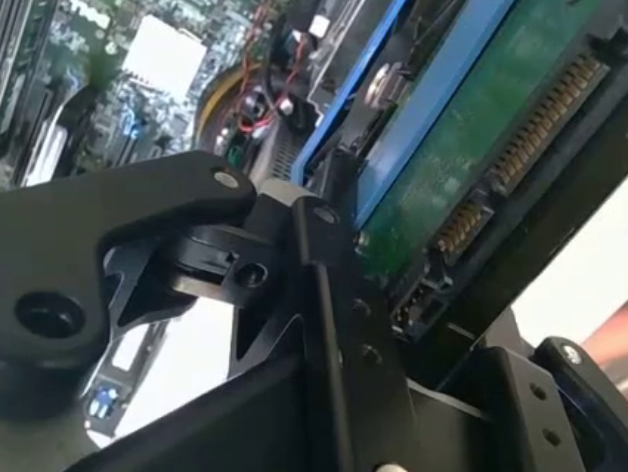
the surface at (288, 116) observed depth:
38.8 centimetres.
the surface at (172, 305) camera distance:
10.7 centimetres.
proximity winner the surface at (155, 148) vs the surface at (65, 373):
The surface at (65, 373).
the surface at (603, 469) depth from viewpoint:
10.0 centimetres.
